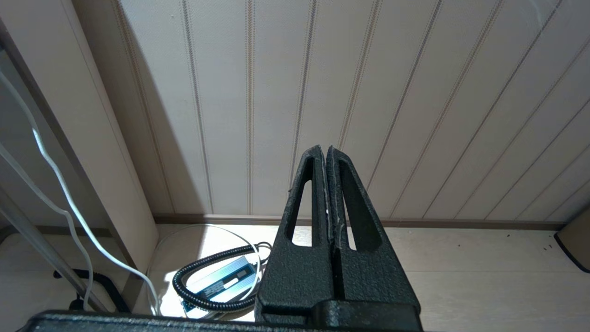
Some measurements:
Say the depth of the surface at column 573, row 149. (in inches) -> 27.2
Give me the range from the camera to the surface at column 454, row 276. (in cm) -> 79.5
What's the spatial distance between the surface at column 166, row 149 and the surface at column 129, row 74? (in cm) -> 20.9
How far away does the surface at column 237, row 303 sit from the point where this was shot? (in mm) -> 742
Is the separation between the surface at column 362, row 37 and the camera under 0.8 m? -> yep
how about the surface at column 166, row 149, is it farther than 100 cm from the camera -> nope
